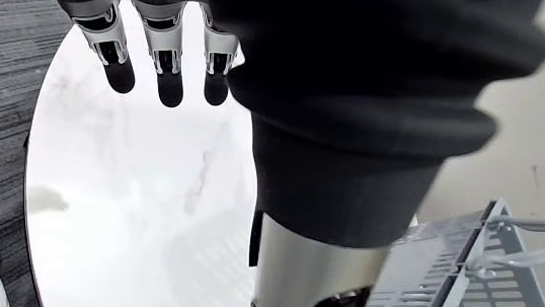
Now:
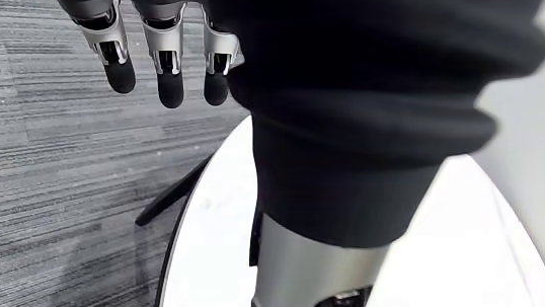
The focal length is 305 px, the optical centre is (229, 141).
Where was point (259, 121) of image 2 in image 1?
on the gripper
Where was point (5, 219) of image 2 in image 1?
out of view
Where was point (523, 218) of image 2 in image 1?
hidden
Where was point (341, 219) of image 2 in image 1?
on the gripper
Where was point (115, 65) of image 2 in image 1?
on the gripper
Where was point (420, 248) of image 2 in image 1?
hidden
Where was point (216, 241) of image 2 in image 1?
[61, 110]
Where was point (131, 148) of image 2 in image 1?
[0, 68]
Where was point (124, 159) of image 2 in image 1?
out of view
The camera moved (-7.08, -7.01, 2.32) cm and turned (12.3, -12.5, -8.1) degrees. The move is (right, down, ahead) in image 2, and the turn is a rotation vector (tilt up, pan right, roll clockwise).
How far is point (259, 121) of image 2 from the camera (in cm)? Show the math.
In image 1: it moves with the camera, so can't triangulate
Depth ≈ 6.4 cm
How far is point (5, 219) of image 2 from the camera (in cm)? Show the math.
In image 1: out of view, so can't triangulate
Depth ≈ 53.6 cm
